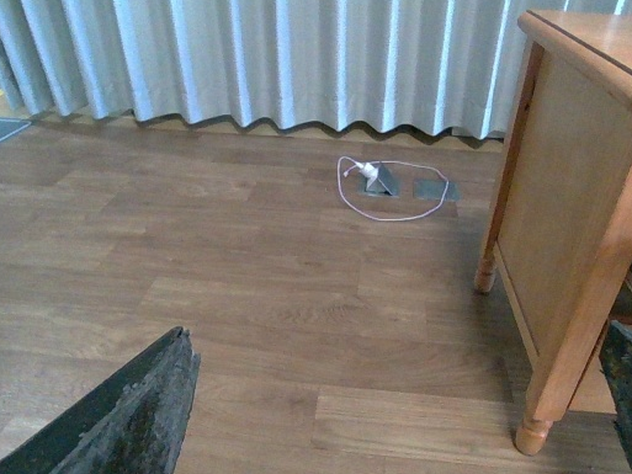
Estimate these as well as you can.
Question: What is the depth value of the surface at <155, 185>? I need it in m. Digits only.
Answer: 1.4

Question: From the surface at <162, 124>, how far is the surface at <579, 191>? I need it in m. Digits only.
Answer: 1.5

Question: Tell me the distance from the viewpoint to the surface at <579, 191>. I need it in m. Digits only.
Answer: 0.5

